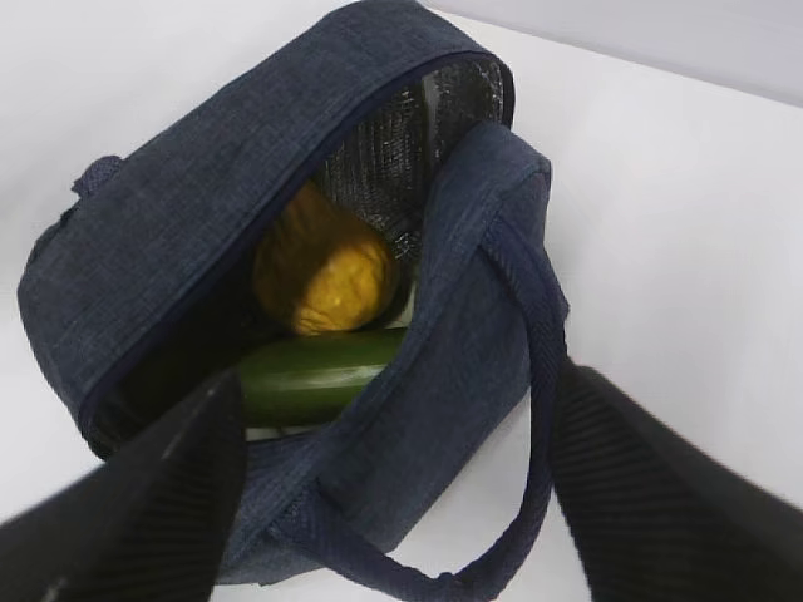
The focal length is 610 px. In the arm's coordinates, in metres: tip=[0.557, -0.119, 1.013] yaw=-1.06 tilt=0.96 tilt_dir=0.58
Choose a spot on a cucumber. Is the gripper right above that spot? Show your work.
Cucumber: pixel (299, 381)
Spot straight below the gripper: (435, 550)
Offset right in the image ≈ -0.051 m
Offset up in the image ≈ 0.054 m
Image right, in the arm's axes = (cos(yaw), sin(yaw)) = (cos(-1.06), sin(-1.06)) = (0.489, -0.872)
Image up, in the arm's axes = (-sin(yaw), cos(yaw)) = (0.872, 0.489)
Move = offset right × image right + offset up × image up = -0.051 × (0.489, -0.872) + 0.054 × (0.872, 0.489) = (0.022, 0.071) m
Target = tip + move = (0.557, -0.119) + (0.022, 0.071) = (0.579, -0.048) m
Length of the move = √(0.022² + 0.071²) = 0.074 m
Lined up (within 0.02 m)? 0.074 ≥ 0.02, so no
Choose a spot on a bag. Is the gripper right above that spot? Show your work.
Bag: pixel (380, 105)
Spot straight below the gripper: (435, 550)
Offset right in the image ≈ -0.007 m
Offset up in the image ≈ 0.120 m
Image right, in the arm's axes = (cos(yaw), sin(yaw)) = (cos(-1.06), sin(-1.06)) = (0.489, -0.872)
Image up, in the arm's axes = (-sin(yaw), cos(yaw)) = (0.872, 0.489)
Move = offset right × image right + offset up × image up = -0.007 × (0.489, -0.872) + 0.120 × (0.872, 0.489) = (0.101, 0.065) m
Target = tip + move = (0.557, -0.119) + (0.101, 0.065) = (0.658, -0.054) m
Length of the move = √(0.101² + 0.065²) = 0.120 m
Lined up (within 0.02 m)? 0.120 ≥ 0.02, so no
